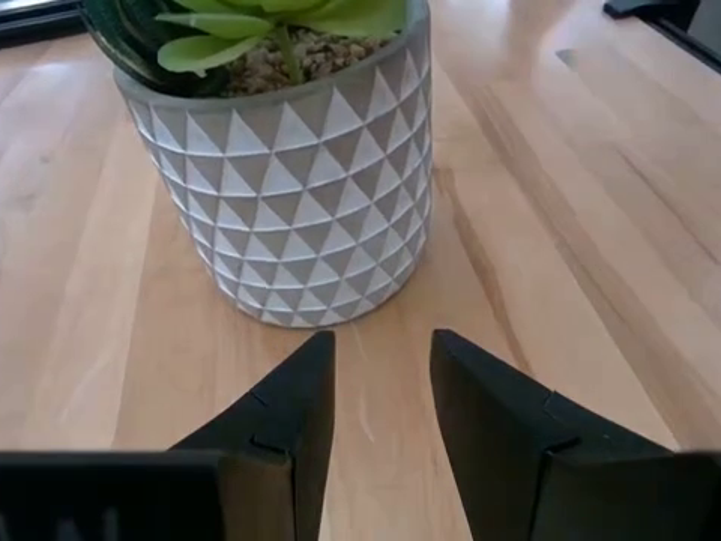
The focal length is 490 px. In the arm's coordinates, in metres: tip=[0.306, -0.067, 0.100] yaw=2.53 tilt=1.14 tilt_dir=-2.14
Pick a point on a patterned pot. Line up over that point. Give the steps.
Patterned pot: pixel (296, 164)
Spot straight below the gripper: (399, 519)
Gap right in the picture ≈ -0.026 m
Gap up in the picture ≈ 0.086 m
Picture right, in the arm's axes = (cos(yaw), sin(yaw)) = (cos(2.53), sin(2.53)) = (-0.819, 0.574)
Picture up, in the arm's axes = (-sin(yaw), cos(yaw)) = (-0.574, -0.819)
Move = gap right × picture right + gap up × picture up = -0.026 × (-0.819, 0.574) + 0.086 × (-0.574, -0.819) = (-0.028, -0.085) m
Goal = tip + move = (0.306, -0.067) + (-0.028, -0.085) = (0.278, -0.152) m
Length of the move = √((-0.028)² + (-0.085)²) = 0.089 m
Lined up already (within 0.02 m)? 0.089 ≥ 0.02, so no
